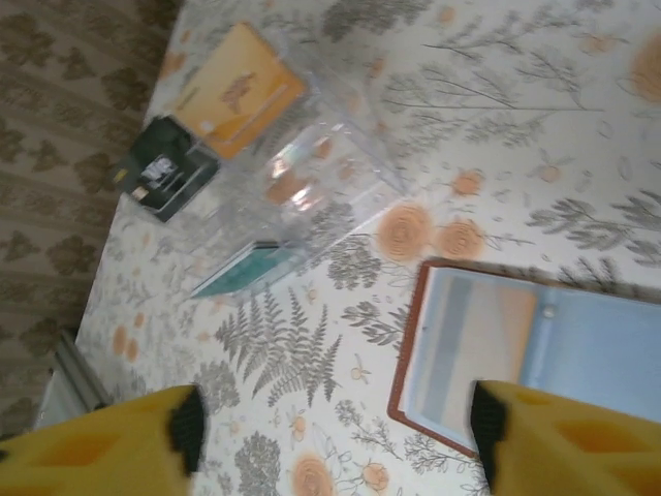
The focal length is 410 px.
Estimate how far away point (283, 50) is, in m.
0.417
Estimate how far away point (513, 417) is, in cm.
7.4
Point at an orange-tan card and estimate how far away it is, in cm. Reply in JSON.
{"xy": [242, 90], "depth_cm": 27.5}
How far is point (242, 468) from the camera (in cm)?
33.9
